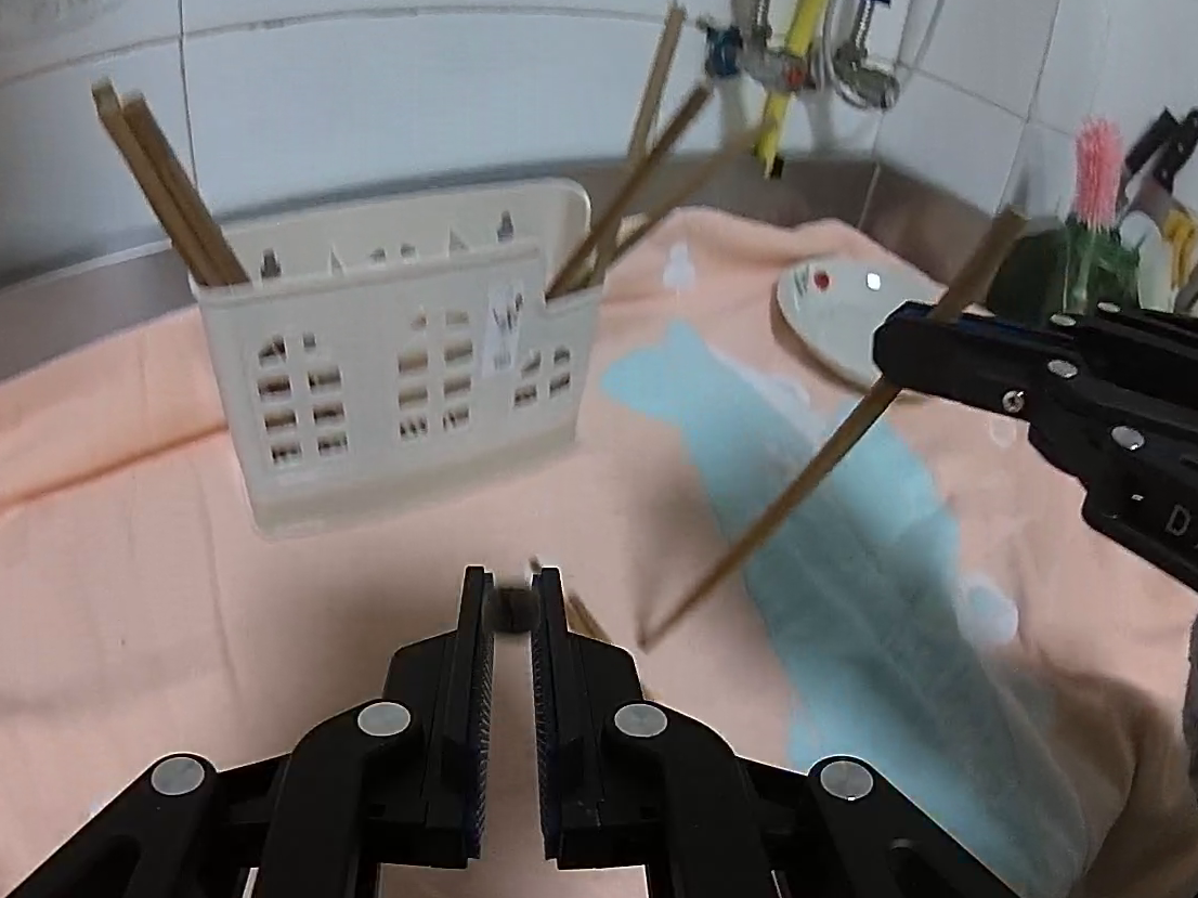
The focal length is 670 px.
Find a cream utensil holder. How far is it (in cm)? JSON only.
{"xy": [398, 359], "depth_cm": 28.9}
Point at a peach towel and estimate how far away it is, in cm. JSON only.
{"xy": [128, 587], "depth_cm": 28.8}
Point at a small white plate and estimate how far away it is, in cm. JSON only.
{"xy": [844, 315], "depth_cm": 53.2}
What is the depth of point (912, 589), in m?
0.323
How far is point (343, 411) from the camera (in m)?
0.295
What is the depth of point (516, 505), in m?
0.359
